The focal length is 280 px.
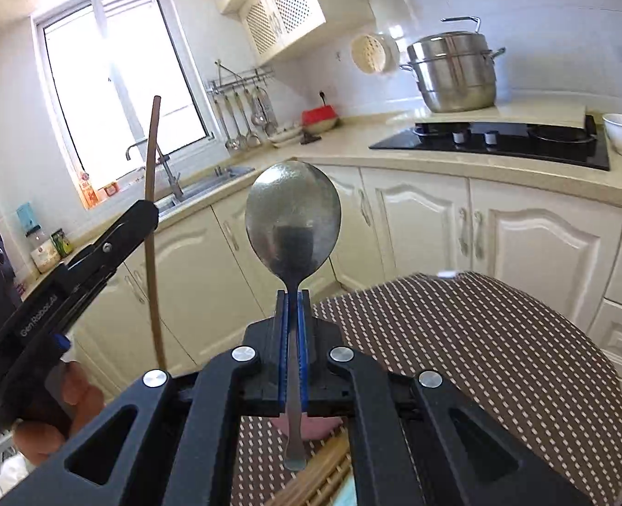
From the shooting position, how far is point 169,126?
1.287 m

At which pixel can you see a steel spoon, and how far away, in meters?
[293, 224], 0.116 meters

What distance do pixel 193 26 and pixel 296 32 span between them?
709 millimetres

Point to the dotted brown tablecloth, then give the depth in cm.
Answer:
[475,335], 27.8 cm

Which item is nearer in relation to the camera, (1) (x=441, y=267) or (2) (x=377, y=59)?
(1) (x=441, y=267)

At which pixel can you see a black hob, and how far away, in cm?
(494, 137), 49.5 cm

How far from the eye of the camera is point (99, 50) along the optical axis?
904 mm

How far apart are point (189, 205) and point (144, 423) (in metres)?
0.992

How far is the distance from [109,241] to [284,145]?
4.584ft

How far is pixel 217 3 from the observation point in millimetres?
1116

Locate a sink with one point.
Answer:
[205,188]

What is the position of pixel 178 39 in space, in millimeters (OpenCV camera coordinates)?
(-730, -1191, 1140)

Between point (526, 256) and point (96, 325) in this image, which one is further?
point (96, 325)

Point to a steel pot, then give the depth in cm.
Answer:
(452, 77), 55.0 cm

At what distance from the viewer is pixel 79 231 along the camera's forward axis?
3.596ft

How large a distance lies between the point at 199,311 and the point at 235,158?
0.854 meters

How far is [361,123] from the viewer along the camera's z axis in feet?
4.348

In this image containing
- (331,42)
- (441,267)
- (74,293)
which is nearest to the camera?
(74,293)

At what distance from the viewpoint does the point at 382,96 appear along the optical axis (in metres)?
1.129

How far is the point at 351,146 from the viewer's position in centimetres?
91.5

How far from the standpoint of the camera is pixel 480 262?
1.977ft

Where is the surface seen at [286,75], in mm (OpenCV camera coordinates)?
(-130, -1041, 1448)
